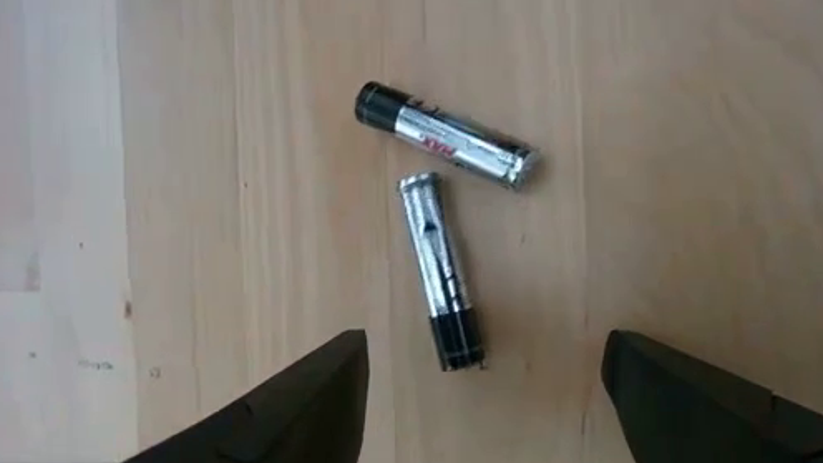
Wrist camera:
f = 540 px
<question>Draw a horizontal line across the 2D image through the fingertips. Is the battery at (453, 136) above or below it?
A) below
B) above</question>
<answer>B) above</answer>
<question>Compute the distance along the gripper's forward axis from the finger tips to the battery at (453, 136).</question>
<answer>0.8 in</answer>
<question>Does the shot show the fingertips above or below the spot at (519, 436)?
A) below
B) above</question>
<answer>B) above</answer>
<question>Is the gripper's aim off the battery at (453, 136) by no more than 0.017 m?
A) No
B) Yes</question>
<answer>A) No</answer>
